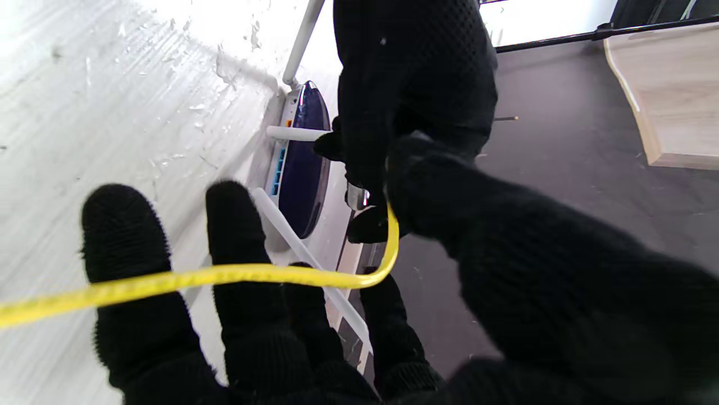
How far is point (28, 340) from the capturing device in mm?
157

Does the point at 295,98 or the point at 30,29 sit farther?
the point at 295,98

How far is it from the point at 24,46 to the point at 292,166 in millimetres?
235

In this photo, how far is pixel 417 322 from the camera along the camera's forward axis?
0.52 m

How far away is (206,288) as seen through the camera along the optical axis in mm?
274

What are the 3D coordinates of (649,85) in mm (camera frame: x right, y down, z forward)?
(643, -259, 659)

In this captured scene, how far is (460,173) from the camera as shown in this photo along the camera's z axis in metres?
0.08

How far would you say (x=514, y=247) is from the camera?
0.186 feet

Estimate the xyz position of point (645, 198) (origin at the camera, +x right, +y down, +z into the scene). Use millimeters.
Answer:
(498, -9, 521)

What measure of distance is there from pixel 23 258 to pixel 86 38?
128 mm

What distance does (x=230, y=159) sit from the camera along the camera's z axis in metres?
0.30

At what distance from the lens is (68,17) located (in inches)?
6.61

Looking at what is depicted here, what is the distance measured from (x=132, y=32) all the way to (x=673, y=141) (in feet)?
2.71

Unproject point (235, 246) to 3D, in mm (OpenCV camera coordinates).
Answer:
(-39, 14, 101)

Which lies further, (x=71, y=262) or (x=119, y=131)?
(x=119, y=131)

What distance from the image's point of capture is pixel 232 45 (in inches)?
11.40

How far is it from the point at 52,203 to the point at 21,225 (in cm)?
1.7

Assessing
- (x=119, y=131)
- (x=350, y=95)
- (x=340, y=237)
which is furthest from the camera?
(x=340, y=237)

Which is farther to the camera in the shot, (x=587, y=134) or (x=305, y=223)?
(x=587, y=134)

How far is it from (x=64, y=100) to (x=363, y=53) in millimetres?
171

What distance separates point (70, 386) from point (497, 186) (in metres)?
0.25

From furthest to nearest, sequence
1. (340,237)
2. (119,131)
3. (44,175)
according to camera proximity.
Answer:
(340,237) > (119,131) > (44,175)

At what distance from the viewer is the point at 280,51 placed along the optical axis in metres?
0.37
